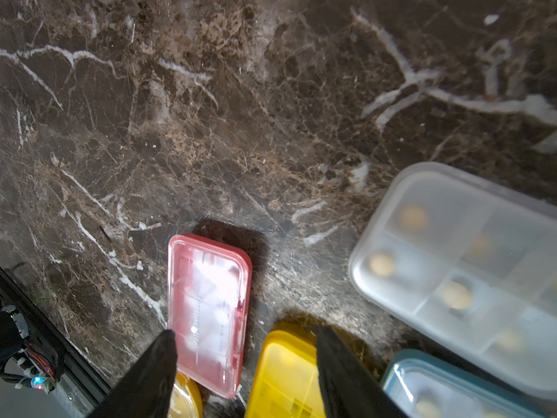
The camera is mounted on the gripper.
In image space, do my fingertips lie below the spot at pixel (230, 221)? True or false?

True.

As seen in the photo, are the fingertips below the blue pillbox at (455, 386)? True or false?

False.

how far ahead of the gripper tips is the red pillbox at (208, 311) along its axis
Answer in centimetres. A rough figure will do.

About 6 centimetres.

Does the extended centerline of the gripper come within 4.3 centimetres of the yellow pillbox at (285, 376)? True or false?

false

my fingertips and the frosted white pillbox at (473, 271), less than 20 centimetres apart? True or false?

true

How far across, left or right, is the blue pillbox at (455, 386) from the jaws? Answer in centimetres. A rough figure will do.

Should be 10 centimetres right.

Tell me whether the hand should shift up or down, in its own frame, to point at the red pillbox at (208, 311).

The gripper should go down.

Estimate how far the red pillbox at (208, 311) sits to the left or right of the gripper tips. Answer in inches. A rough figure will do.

Maybe 1 inch left.

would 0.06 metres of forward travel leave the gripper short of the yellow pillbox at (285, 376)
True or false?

false

